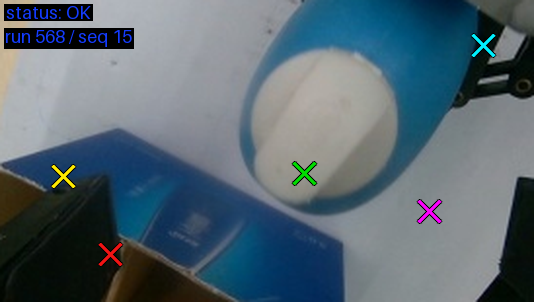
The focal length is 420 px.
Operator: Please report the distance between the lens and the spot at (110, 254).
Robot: Close to 9.0 centimeters.
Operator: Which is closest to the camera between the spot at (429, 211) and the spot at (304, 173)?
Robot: The spot at (304, 173), it seems.
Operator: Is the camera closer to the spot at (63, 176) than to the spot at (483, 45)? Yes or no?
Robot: No.
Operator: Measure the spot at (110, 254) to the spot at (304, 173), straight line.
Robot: The distance is about 4.6 centimeters.
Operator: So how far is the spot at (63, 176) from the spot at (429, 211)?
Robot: That's roughly 30.7 centimeters.
